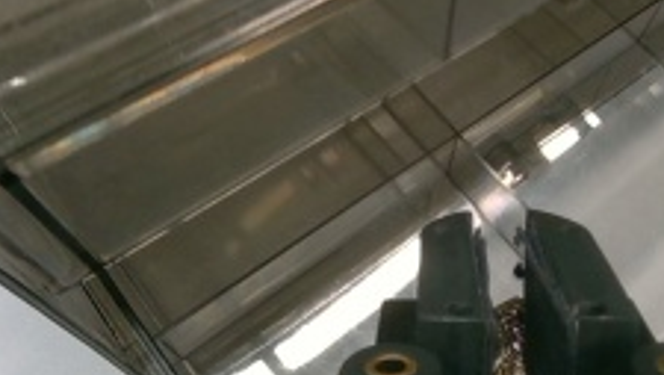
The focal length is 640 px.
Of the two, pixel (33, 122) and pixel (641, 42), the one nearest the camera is pixel (33, 122).
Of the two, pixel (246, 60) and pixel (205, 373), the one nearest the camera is pixel (246, 60).
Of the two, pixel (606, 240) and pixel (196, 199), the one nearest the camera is pixel (196, 199).
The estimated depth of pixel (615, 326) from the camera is 6.9cm.
